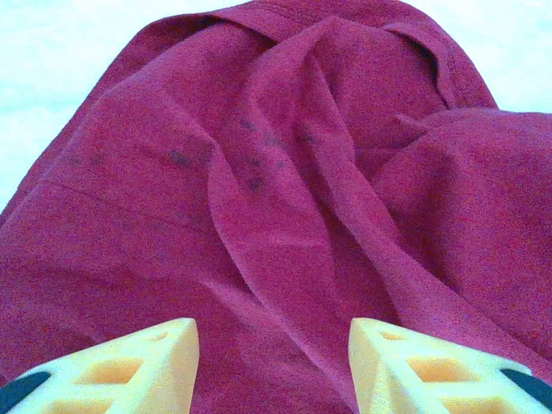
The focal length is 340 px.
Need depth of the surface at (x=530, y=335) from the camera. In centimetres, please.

Roughly 13.3 cm.

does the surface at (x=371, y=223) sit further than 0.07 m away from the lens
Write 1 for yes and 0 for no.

1

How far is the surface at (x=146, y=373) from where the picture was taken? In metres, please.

Roughly 0.063 m.

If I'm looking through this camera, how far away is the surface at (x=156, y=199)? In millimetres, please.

Roughly 167 mm.

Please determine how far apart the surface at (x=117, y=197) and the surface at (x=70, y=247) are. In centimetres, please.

Roughly 3.3 cm.

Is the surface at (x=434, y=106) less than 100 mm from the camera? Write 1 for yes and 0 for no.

0

